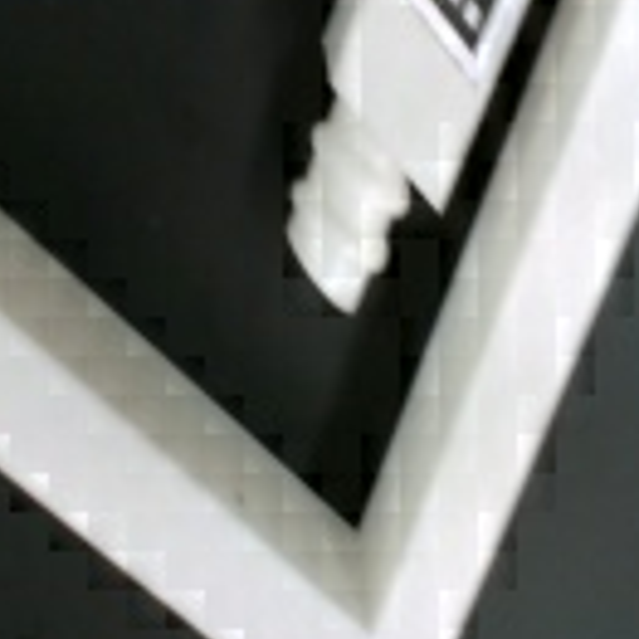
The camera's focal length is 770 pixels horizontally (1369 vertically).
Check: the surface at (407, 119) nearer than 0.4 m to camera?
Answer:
yes
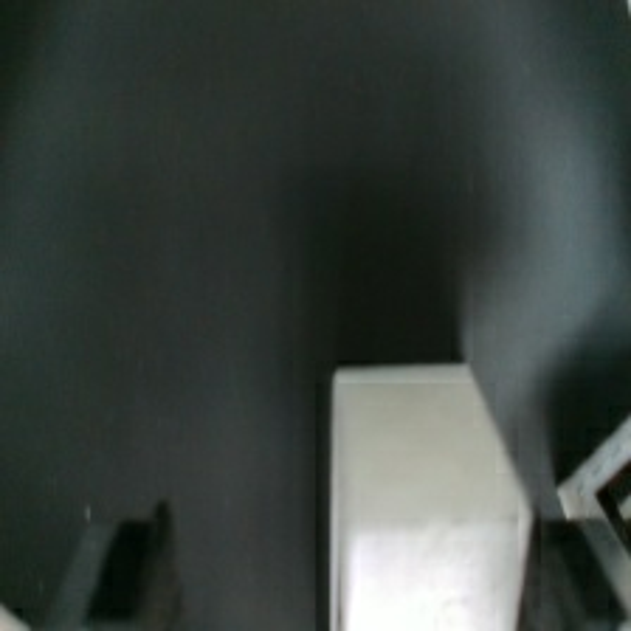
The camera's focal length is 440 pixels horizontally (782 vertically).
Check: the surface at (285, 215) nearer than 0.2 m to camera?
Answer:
yes
